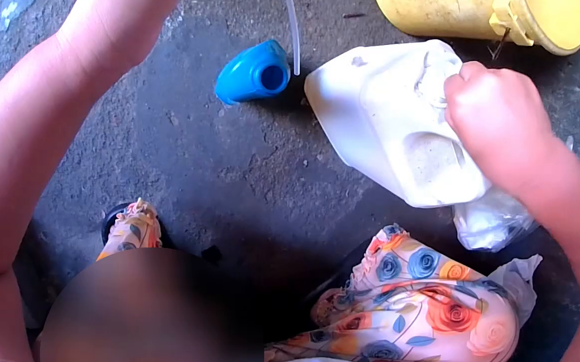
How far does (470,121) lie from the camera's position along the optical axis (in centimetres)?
16.6

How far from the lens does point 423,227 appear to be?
62.5 cm

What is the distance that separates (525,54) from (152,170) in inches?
32.55

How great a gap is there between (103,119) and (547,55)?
2.884ft

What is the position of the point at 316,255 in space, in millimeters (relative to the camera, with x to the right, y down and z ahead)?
(49, 143, 574)

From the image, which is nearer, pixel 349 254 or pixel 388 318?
pixel 388 318

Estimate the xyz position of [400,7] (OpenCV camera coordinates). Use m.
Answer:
(0.163, -0.266, 0.392)

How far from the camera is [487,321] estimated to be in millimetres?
233

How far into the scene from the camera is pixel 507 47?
0.55 metres

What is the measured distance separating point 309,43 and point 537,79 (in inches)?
21.43

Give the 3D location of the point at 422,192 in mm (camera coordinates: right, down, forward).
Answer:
(145, 14, 316)

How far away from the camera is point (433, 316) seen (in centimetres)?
27.3

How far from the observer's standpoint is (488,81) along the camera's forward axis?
6.10 inches

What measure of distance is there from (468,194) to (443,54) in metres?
0.16

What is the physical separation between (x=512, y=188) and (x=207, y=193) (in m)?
0.42

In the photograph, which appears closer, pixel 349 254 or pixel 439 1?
pixel 439 1

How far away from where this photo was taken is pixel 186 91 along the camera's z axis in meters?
0.42

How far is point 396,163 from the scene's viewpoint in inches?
12.09

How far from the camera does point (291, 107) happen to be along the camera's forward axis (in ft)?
1.53

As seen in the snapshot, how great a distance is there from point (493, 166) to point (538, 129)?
40mm
